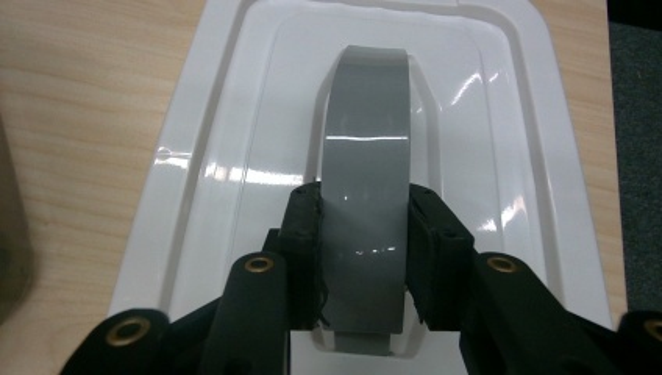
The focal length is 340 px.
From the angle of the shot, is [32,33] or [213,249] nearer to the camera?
[213,249]

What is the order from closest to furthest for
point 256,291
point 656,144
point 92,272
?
point 256,291
point 92,272
point 656,144

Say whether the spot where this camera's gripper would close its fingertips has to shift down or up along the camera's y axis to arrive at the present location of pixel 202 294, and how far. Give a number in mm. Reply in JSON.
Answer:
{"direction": "down", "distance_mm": 35}

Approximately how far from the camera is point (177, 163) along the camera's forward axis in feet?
0.487

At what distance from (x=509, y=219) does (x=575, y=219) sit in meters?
0.030

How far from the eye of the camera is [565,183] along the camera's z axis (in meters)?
0.157

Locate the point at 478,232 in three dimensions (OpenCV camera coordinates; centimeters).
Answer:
(6.5, 2.0, 14.9)

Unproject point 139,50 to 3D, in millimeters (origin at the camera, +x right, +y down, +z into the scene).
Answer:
(-96, -69, 170)

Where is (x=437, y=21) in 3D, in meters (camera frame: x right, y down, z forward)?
(0.059, -0.090, 0.184)

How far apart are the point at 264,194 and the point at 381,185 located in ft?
0.232

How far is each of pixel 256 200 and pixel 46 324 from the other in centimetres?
9.3

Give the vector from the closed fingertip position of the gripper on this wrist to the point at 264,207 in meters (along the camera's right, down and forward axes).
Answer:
(-0.037, 0.002, 0.033)

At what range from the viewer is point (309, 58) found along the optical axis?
6.69 inches

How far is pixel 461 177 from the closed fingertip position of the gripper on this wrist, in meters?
0.069

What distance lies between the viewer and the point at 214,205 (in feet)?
0.473

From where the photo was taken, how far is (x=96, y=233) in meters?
0.142

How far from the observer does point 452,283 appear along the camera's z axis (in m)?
0.073

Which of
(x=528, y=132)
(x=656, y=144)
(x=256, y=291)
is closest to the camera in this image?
(x=256, y=291)

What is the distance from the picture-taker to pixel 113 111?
160 mm

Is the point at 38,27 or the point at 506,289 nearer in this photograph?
the point at 506,289

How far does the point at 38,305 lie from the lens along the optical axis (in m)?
0.133

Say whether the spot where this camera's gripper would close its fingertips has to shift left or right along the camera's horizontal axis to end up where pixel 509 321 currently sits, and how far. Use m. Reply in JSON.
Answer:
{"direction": "right", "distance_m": 0.019}

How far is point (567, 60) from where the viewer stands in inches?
7.12

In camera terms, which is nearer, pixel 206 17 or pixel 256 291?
pixel 256 291

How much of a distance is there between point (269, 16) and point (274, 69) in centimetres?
3.3

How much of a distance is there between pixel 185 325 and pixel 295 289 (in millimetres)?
22
